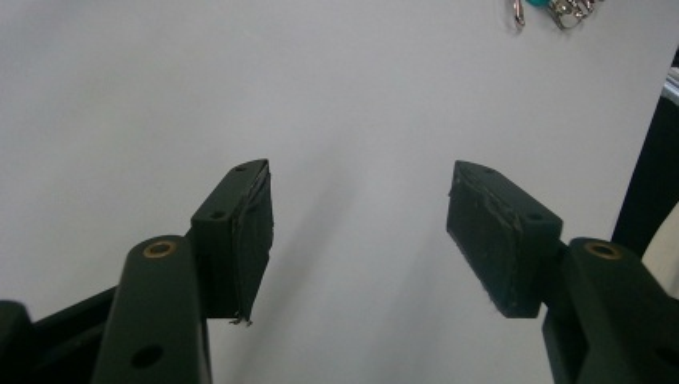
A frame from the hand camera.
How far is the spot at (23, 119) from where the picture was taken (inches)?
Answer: Roughly 6 inches from the viewpoint.
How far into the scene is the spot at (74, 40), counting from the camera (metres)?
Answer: 0.16 metres.
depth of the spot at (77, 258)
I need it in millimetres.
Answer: I'd estimate 137 millimetres.
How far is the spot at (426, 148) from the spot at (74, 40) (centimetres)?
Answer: 17 centimetres
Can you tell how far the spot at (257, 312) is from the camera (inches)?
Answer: It's roughly 6 inches from the lens.
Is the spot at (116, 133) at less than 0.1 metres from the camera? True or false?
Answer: False
